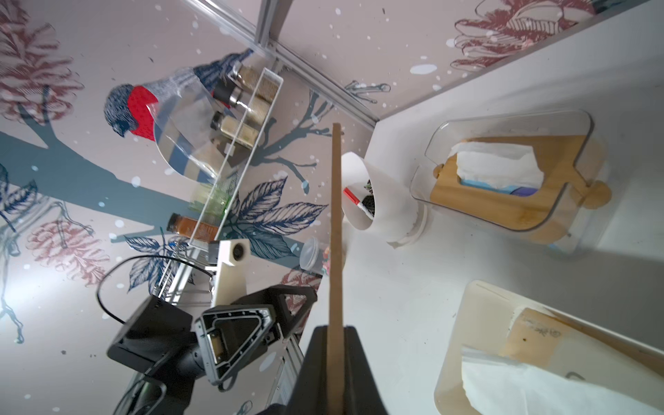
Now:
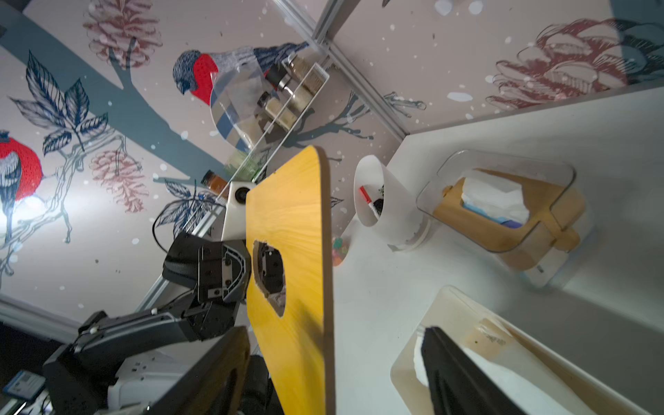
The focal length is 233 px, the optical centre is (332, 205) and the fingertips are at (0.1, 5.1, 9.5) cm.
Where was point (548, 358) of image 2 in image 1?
[620, 343]
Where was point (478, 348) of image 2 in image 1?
[531, 348]
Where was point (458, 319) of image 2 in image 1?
[495, 315]
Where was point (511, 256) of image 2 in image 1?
[542, 230]
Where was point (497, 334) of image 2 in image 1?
[547, 325]
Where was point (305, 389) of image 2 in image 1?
out of view
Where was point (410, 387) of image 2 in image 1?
[463, 412]
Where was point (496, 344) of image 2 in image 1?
[550, 337]
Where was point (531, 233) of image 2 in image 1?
[560, 199]
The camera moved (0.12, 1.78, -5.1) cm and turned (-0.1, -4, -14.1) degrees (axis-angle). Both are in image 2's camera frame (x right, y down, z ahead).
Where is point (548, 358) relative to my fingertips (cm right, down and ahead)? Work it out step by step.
Same point in image 1: (620, 343)
Lens distortion: small
With the camera's turn undone = (620, 343) rotated by (0.1, 4, 14.1) degrees = (616, 429)
Disparity in y = 429 − 358 = 71 px
Pixels from centre = 429 − 205 = 224 px
Depth = (focal length × move down − pixels from centre × move ahead) ÷ disparity = (233 × 1.78 − 224 × (-5.1)) ÷ 71 = (414.74 − (-1142.4)) ÷ 71 = 1557.14 ÷ 71 = 21.9 cm
Right of the camera ≈ 20.3 cm
Down from the camera ≈ 13.4 cm
From the fingertips = (right, down, depth) − fingertips = (20.3, 13.4, 21.9) − (0.1, 5.1, 9.5) = (20.2, 8.3, 12.4) cm
Is that point where the fingertips would close? no
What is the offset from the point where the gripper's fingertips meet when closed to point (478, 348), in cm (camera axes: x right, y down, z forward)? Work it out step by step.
Same point in image 1: (531, 348)
Lens distortion: small
With the camera's turn undone = (531, 348) rotated by (0.1, 4, 14.1) degrees = (516, 405)
Disparity in y = 405 − 348 = 57 px
Pixels from centre = 405 − 205 = 200 px
Depth = (focal length × move down − pixels from centre × move ahead) ÷ disparity = (233 × 1.78 − 200 × (-5.1)) ÷ 57 = (414.74 − (-1020)) ÷ 57 = 1434.74 ÷ 57 = 25.2 cm
Right of the camera ≈ 15.7 cm
Down from the camera ≈ 14.5 cm
From the fingertips = (right, down, depth) − fingertips = (15.7, 14.5, 25.2) − (0.1, 5.1, 9.5) = (15.6, 9.4, 15.7) cm
Is that point where the fingertips would close? no
